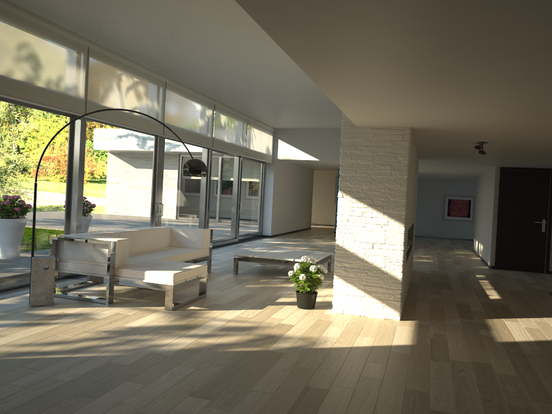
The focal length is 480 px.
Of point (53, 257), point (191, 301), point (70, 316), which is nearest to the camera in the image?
point (70, 316)

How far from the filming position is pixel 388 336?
425 centimetres

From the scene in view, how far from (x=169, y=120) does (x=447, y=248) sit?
27.4 ft

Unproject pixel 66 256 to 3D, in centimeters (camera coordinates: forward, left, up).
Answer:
(514, 225, -60)

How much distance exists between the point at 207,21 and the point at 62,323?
3383 millimetres

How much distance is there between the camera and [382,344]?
13.1 feet

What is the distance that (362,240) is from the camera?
16.2 feet

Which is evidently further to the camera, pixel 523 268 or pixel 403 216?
pixel 523 268

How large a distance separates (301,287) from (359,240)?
79 cm

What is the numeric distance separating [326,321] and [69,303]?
2.61m

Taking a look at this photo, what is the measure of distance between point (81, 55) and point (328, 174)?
49.4 feet

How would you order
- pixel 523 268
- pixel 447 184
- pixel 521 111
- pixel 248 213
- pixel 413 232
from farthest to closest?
pixel 447 184 > pixel 248 213 > pixel 523 268 > pixel 413 232 > pixel 521 111

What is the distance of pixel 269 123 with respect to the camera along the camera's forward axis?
12.4 m

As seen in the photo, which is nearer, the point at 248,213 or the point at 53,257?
the point at 53,257

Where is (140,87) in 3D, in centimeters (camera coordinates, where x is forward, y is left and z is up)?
(721, 205, 171)

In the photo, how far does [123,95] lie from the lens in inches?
269

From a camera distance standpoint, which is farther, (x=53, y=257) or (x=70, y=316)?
(x=53, y=257)

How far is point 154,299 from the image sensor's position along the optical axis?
5.18 metres

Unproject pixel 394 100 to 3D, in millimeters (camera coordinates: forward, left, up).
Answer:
(3559, -881, 747)

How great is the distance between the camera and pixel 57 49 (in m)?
5.61

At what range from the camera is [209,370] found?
10.6ft

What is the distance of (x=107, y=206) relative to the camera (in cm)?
673

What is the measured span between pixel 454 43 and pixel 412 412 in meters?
2.01
